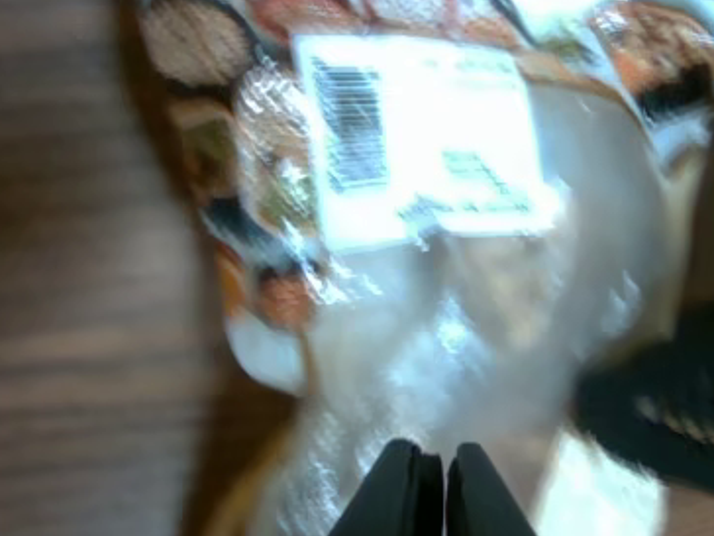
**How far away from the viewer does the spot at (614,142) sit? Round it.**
The camera is 0.17m from the spot at (614,142).

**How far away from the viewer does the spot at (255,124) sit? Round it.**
The camera is 0.14m from the spot at (255,124).

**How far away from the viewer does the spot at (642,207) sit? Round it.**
The camera is 0.17m from the spot at (642,207).

